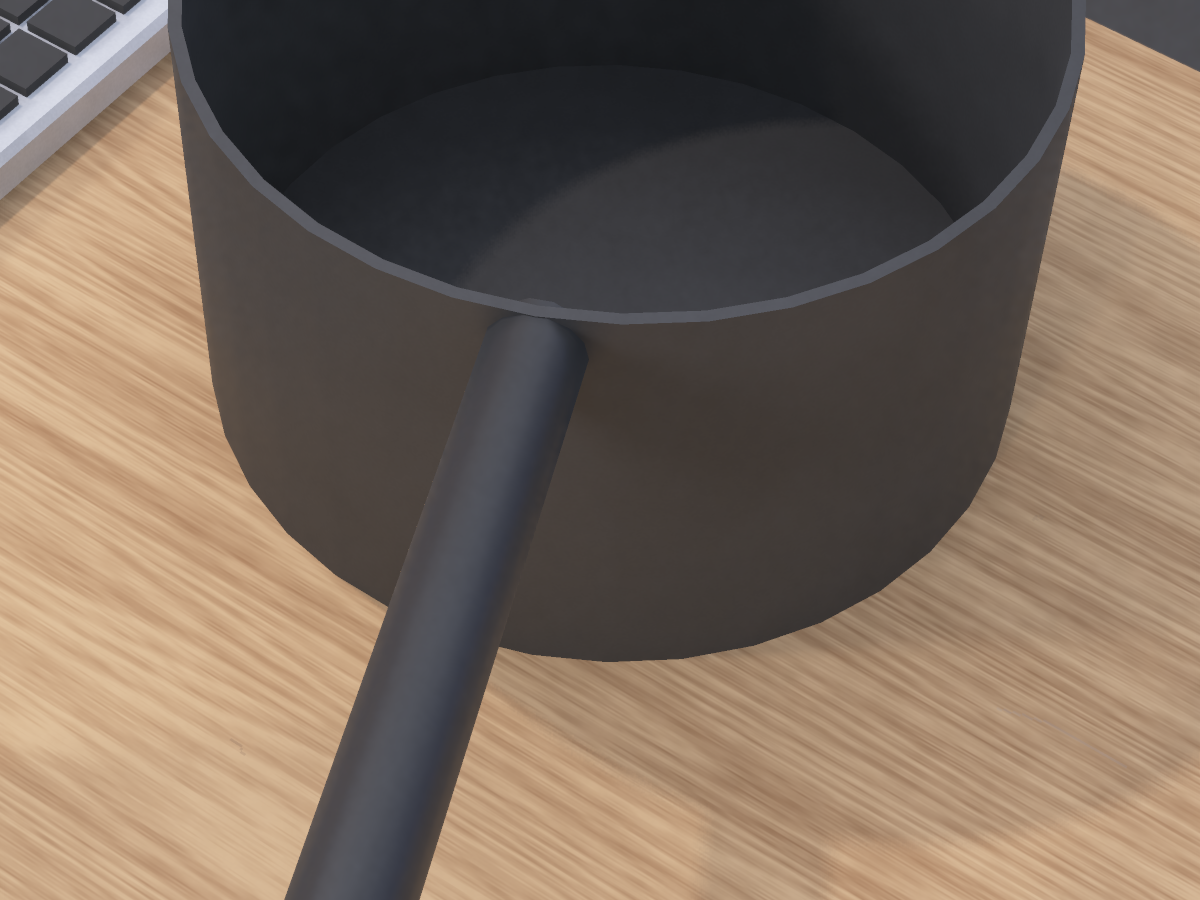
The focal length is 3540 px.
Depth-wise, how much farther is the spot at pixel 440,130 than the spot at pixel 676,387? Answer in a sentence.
Measured from the camera, the spot at pixel 440,130 sits behind the spot at pixel 676,387 by 17.7 cm.
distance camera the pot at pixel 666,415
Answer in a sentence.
The pot at pixel 666,415 is at a depth of 73.0 cm.
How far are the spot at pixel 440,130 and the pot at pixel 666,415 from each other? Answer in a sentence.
The actual distance between the spot at pixel 440,130 and the pot at pixel 666,415 is close to 19.3 cm.
